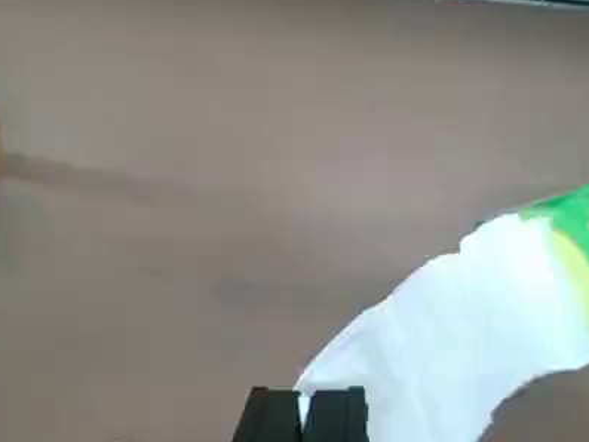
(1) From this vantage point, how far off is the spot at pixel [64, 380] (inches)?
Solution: approximately 23.6 in
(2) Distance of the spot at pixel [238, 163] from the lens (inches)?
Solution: approximately 21.9 in
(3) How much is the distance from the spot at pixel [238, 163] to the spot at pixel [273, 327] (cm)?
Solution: approximately 15.8 cm
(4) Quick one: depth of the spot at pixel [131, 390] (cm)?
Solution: approximately 57.8 cm
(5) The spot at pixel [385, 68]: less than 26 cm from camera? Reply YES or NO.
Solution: NO
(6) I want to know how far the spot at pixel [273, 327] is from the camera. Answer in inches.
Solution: approximately 21.2 in
